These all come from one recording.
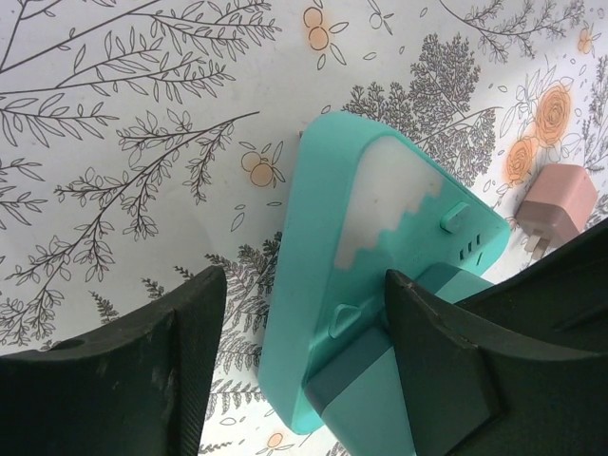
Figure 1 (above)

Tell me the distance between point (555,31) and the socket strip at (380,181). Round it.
8 inches
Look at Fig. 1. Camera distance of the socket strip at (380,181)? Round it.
5 inches
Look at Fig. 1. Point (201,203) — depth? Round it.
6 inches
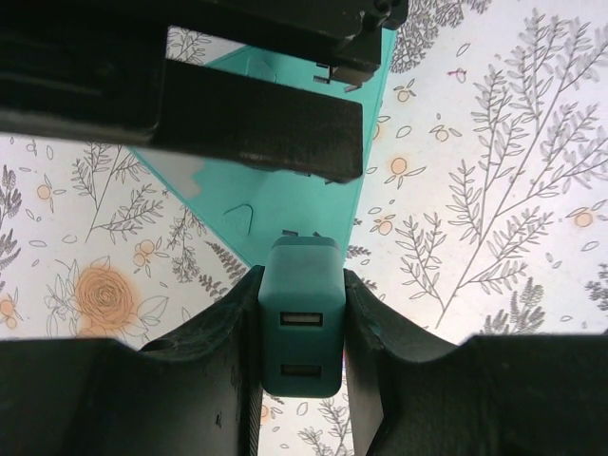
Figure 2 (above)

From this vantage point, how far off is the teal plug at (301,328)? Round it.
4 inches
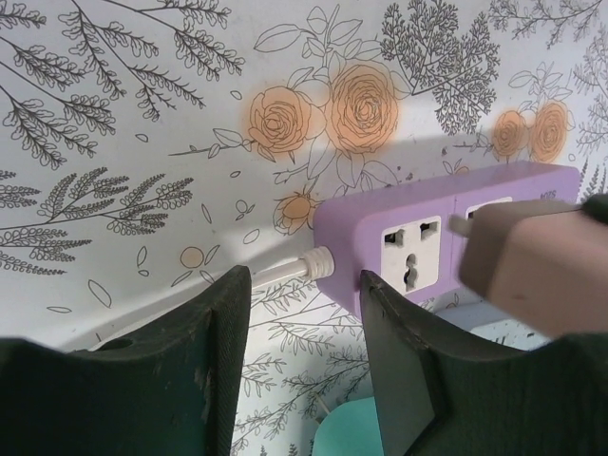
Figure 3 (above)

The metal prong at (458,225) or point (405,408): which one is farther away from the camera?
the metal prong at (458,225)
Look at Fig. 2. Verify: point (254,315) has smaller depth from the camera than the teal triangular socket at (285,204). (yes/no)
yes
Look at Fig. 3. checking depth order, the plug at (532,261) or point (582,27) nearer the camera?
the plug at (532,261)
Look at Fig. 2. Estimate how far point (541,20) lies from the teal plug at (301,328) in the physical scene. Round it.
7 inches
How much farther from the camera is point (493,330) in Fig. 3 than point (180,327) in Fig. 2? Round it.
5 inches
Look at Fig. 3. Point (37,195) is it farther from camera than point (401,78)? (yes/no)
no
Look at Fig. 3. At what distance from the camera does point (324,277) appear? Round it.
7 inches
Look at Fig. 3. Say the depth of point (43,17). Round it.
4 inches
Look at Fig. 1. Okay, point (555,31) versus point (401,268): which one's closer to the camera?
point (401,268)
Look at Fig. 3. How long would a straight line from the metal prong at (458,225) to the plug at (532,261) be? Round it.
3 inches
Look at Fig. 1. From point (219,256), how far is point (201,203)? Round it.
1 inch
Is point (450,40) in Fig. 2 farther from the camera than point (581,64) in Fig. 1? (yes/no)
no
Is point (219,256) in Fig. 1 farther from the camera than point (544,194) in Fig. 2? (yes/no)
no
